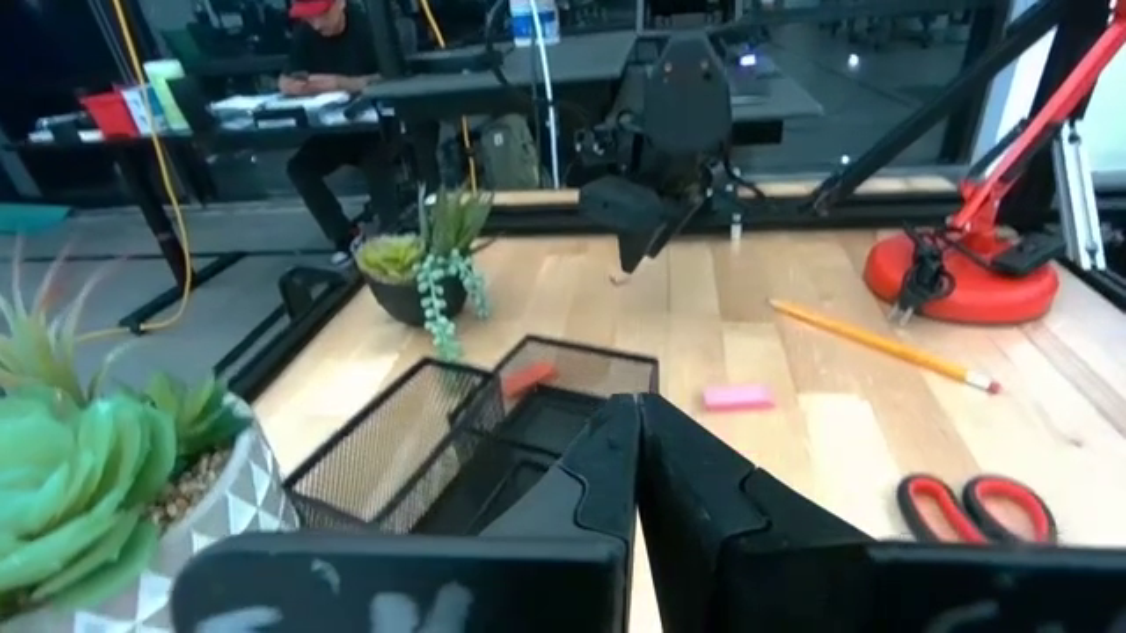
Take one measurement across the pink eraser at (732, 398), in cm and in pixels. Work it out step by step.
Real size ≈ 4.7 cm
Opposite edges: (704, 398), (771, 398)
Size in the image = 771 − 704 = 67 px
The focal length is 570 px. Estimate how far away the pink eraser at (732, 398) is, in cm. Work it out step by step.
Depth = focal length × real size ÷ size in the image = 570 × 4.7 ÷ 67 = 40.0 cm
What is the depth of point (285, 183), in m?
3.539
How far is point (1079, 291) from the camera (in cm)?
49.8
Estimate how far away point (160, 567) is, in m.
0.184
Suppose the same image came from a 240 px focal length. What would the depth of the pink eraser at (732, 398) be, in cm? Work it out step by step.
Depth = focal length × real size ÷ size in the image = 240 × 4.7 ÷ 67 = 16.8 cm
